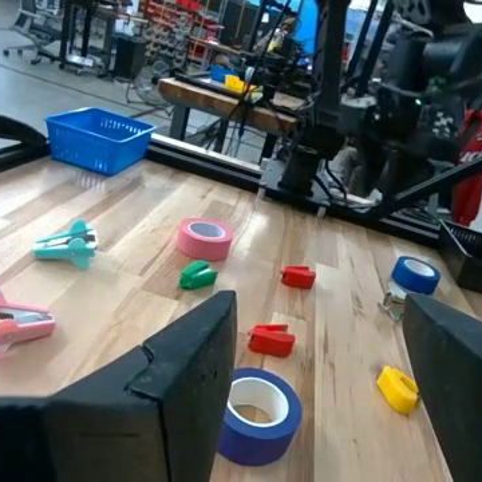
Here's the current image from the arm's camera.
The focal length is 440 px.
From the camera's view, to catch the pink staple remover before it topples sideways into the purple-blue tape roll at (253,442), put the support on its left or right side?
right
Would `dist(the pink tape roll at (204,241)) < dist(the purple-blue tape roll at (253,442))` evaluate to true, with dist measured from the camera?
no
Would the pink staple remover have to move leftward in the image to sit directly above or below the pink tape roll at (204,241)?
no
